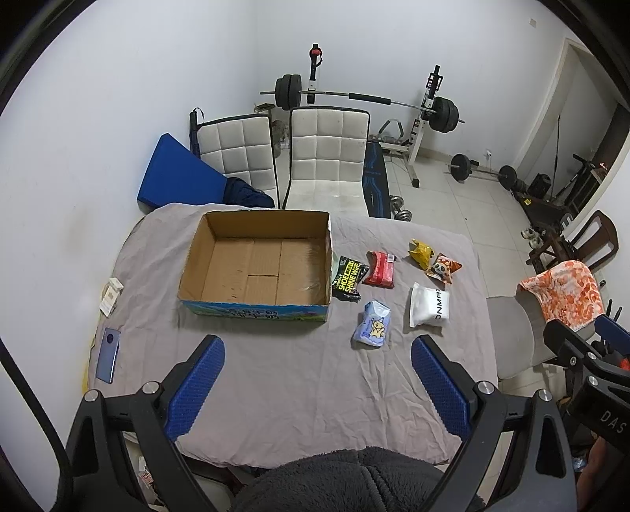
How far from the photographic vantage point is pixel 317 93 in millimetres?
1532

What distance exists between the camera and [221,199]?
3.451 feet

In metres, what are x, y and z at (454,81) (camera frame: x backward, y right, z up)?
(-1.423, 1.253, 1.675)

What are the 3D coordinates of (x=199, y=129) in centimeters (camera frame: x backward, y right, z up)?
(-90.4, -54.3, 64.5)

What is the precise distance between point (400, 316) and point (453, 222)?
1.568 meters

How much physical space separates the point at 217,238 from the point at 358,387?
54.4 cm

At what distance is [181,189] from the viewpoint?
2.686 feet

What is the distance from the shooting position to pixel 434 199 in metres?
1.864

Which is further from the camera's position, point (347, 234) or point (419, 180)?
point (419, 180)

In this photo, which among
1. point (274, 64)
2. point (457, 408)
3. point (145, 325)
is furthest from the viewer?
point (274, 64)

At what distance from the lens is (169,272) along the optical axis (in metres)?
0.589

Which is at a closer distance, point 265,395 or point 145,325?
point 265,395

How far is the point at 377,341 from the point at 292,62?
2.129 metres

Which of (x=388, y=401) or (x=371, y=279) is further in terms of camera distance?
(x=371, y=279)

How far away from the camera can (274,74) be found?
156.5cm

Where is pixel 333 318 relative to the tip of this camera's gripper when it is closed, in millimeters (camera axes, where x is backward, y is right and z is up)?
(-425, 41, -84)

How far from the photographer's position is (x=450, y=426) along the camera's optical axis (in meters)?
0.067

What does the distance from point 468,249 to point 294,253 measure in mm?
560

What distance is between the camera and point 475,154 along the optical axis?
2065 mm

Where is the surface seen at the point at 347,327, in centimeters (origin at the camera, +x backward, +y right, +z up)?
(-54.5, 7.3, -13.8)

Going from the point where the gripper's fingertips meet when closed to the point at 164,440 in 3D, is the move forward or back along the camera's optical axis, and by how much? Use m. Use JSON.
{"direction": "back", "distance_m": 0.083}

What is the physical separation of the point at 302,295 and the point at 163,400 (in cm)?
51.9

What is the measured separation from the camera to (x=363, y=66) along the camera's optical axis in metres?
1.486

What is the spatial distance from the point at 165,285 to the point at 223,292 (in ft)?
0.582

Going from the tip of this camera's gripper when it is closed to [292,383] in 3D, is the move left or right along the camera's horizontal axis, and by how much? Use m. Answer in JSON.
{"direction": "left", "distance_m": 0.049}

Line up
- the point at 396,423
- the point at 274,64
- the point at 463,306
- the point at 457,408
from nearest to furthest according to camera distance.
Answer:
the point at 457,408 < the point at 396,423 < the point at 463,306 < the point at 274,64

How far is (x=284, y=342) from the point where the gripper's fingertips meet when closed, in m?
0.417
